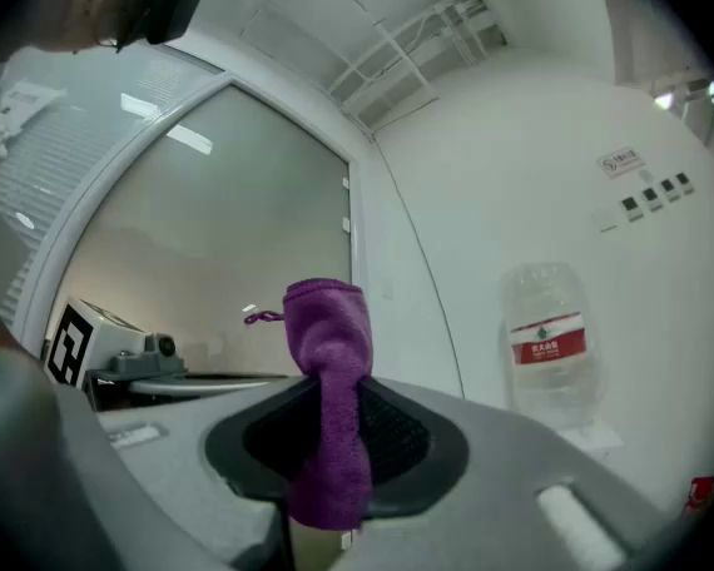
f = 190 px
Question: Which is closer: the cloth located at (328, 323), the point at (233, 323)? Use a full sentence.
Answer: Of the cloth located at (328, 323) and the point at (233, 323), the camera is closer to the cloth located at (328, 323).

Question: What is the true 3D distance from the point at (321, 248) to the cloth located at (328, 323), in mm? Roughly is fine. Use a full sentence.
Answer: The straight-line distance between the point at (321, 248) and the cloth located at (328, 323) is 674mm.

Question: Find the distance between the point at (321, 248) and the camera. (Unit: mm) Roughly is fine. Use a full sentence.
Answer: The distance from the camera to the point at (321, 248) is 750mm.

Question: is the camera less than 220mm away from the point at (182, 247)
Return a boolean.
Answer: False

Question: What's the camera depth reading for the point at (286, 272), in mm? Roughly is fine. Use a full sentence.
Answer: The point at (286, 272) appears at a camera distance of 612mm.

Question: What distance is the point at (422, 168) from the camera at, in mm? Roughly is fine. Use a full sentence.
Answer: The distance between the lens and the point at (422, 168) is 1044mm.

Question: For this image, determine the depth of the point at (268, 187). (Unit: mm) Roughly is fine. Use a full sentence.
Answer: The estimated depth of the point at (268, 187) from the camera is 640mm.

